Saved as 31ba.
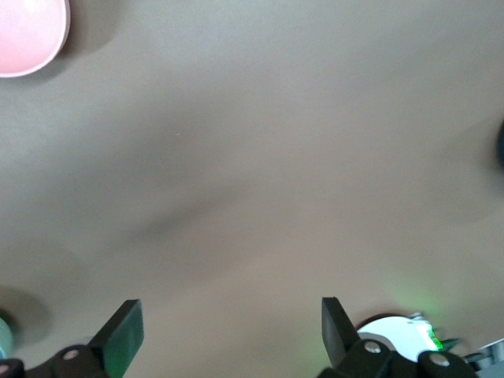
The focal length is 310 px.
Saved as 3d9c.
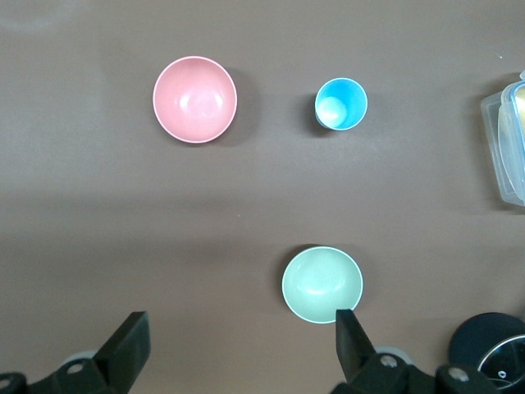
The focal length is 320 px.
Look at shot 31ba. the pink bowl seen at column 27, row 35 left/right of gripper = left
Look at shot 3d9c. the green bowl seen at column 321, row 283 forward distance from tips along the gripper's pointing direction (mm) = 396
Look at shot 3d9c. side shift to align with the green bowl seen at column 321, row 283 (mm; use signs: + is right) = 119
